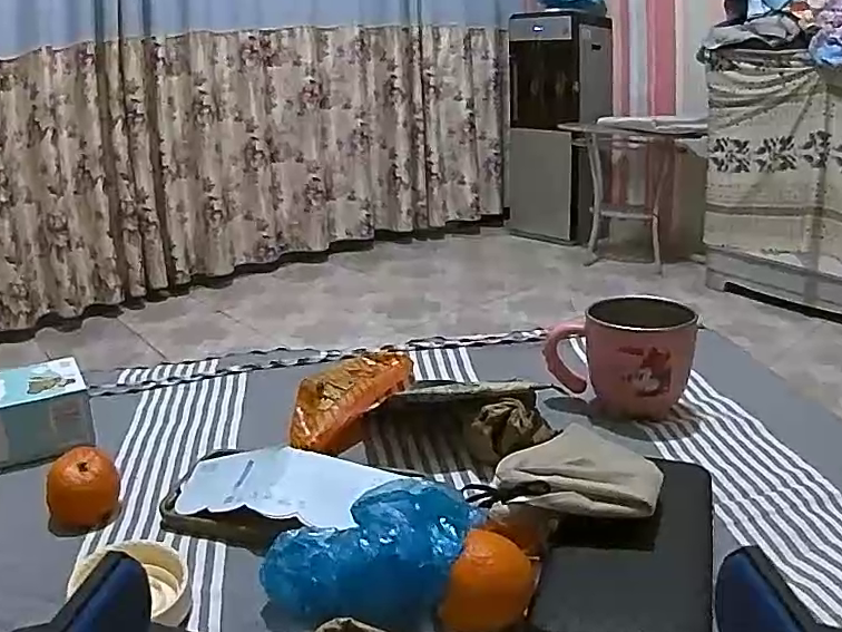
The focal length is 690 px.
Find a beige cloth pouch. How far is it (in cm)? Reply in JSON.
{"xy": [580, 476], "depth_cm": 32.8}
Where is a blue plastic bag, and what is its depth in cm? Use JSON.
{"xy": [369, 548], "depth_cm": 27.8}
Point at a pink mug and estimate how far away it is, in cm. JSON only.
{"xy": [636, 359], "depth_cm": 43.2}
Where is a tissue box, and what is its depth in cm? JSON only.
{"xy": [18, 415], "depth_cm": 40.8}
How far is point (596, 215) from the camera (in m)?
2.757
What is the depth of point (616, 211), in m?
2.697
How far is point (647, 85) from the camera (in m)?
2.723
